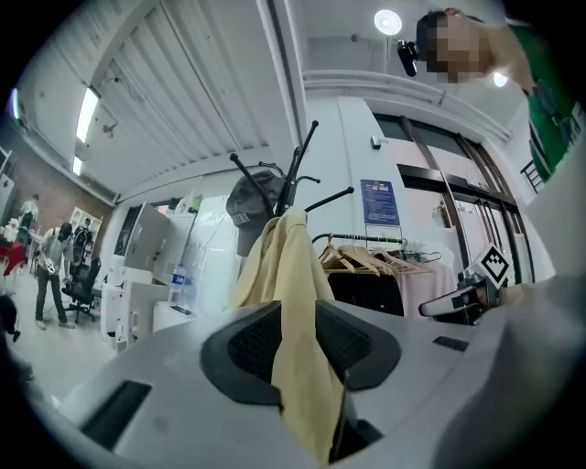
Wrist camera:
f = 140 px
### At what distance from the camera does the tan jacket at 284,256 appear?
17.3 centimetres

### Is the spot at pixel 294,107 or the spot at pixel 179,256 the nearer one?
The spot at pixel 179,256

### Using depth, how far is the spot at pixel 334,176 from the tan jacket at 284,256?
125.5 centimetres

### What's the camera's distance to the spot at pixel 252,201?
36.4 centimetres

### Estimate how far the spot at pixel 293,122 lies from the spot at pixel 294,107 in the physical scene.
13.9 centimetres

